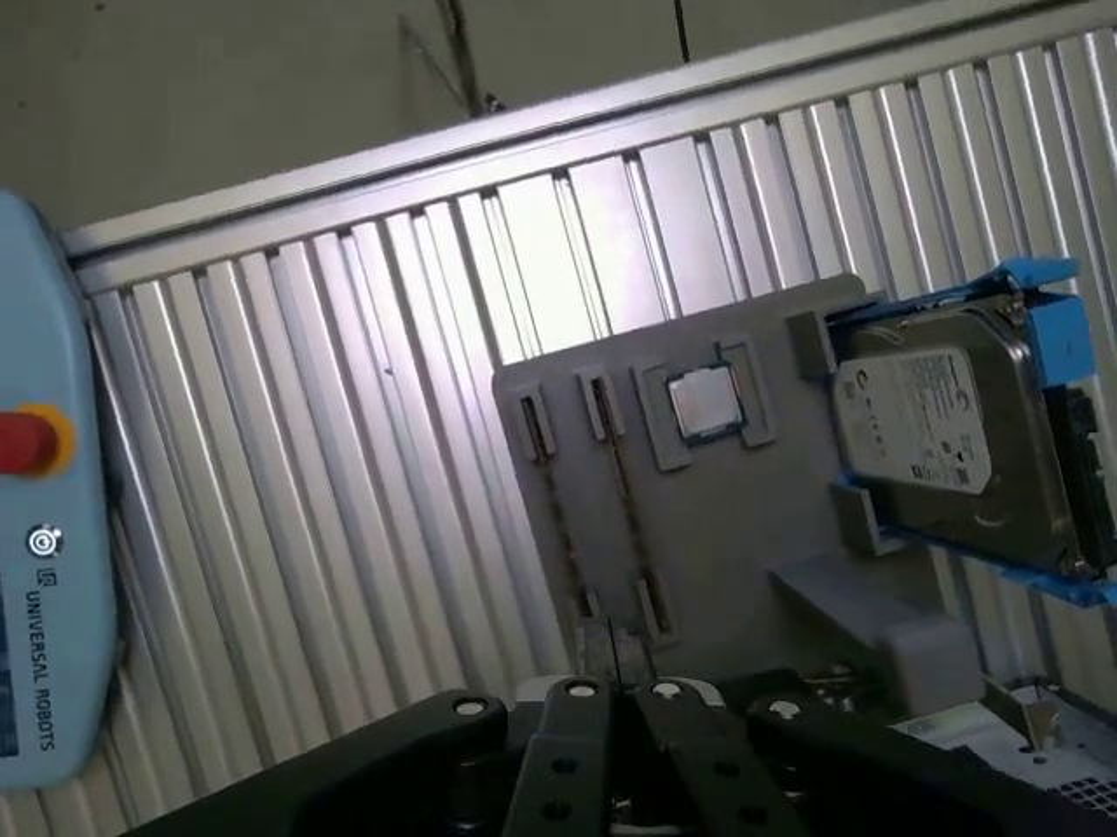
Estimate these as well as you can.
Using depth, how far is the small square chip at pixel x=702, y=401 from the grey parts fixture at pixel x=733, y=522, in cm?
6.8 cm
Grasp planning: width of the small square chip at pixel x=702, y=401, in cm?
3.4 cm
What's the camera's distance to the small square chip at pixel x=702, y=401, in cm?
35.4 cm
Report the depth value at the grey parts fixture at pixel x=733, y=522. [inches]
14.5 in
